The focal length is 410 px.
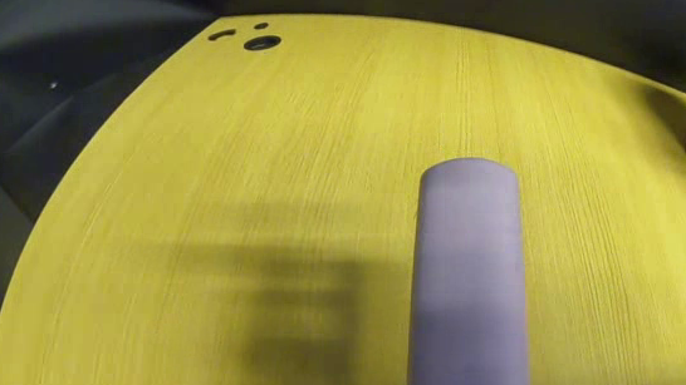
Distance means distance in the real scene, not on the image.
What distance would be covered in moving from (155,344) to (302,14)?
63.5 cm

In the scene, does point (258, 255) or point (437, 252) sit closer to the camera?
point (437, 252)

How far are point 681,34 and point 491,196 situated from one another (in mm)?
677

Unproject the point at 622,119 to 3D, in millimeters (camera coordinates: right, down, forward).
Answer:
(378, -145, 469)

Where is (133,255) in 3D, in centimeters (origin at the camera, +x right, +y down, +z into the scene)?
(-19.4, 4.8, 32.9)

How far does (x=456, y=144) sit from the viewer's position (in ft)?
1.337

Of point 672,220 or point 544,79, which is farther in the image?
point 544,79

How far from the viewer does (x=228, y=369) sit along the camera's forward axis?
0.828ft

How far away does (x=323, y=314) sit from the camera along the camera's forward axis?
0.916ft

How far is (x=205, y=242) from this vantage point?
1.091ft

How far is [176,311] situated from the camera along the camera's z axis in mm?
288

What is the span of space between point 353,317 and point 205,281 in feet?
0.414

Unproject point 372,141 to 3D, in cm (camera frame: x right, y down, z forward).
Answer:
(2.8, -6.0, 41.1)

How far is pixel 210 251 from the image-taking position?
0.326 metres

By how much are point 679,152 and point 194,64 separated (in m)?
0.721

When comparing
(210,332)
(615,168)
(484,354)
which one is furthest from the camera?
(615,168)

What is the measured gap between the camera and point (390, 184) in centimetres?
36.7

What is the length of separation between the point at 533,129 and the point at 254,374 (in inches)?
16.07

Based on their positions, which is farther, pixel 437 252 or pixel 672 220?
pixel 672 220

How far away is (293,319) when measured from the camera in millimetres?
278

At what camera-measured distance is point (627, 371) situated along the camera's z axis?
223mm

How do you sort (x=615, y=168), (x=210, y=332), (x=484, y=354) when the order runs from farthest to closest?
(x=615, y=168), (x=210, y=332), (x=484, y=354)

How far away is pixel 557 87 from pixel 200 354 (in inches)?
22.37
